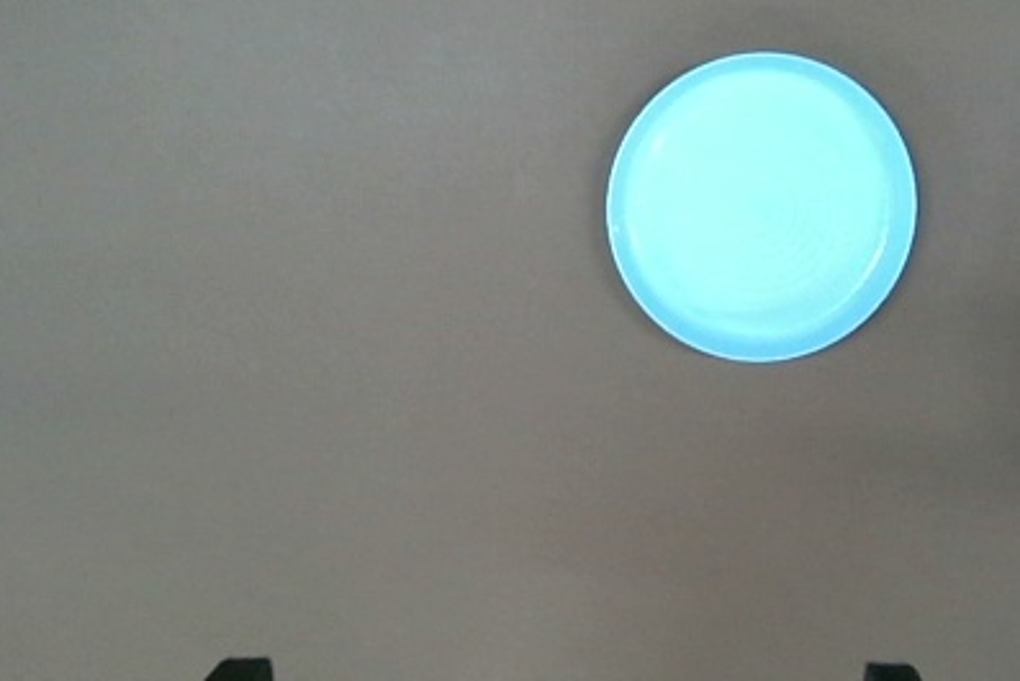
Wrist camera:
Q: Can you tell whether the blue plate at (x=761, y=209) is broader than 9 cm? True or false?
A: true
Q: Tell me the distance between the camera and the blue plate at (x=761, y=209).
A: around 61.0 cm
